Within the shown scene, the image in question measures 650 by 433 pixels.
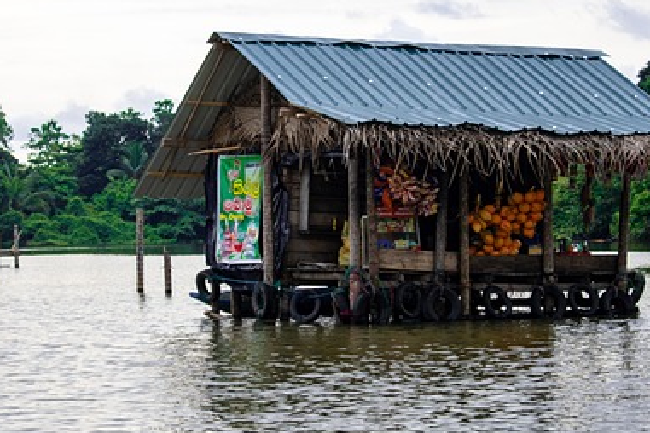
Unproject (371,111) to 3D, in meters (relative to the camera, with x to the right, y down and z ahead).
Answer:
(0.70, -1.60, 25.55)

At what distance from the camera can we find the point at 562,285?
2770 cm

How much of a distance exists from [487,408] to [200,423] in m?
2.83

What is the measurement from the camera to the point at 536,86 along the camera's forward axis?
1122 inches

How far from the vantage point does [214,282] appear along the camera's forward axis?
30159mm

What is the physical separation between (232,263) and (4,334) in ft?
13.3

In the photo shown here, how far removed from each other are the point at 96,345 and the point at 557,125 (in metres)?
7.90

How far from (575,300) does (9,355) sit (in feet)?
31.8

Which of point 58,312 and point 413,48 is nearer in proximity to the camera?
point 413,48

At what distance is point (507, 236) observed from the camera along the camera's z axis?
2726 centimetres

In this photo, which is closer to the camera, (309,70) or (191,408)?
(191,408)

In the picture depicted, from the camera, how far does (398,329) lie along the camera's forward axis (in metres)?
25.2

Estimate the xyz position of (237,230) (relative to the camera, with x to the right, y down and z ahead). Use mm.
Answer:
(-1487, 248, 28685)

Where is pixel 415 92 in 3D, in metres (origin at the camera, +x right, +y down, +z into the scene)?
(1.46, -2.00, 27.17)

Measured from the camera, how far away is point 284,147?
89.0ft

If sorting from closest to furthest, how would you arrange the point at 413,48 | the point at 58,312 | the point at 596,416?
the point at 596,416 → the point at 413,48 → the point at 58,312

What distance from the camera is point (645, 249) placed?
2726 inches

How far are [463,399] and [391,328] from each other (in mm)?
8284

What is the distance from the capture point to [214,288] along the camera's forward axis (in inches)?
1198

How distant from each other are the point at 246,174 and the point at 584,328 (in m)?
6.36

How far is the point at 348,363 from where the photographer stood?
20830mm

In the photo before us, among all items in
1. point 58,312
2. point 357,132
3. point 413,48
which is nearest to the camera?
point 357,132

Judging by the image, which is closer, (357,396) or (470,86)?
(357,396)
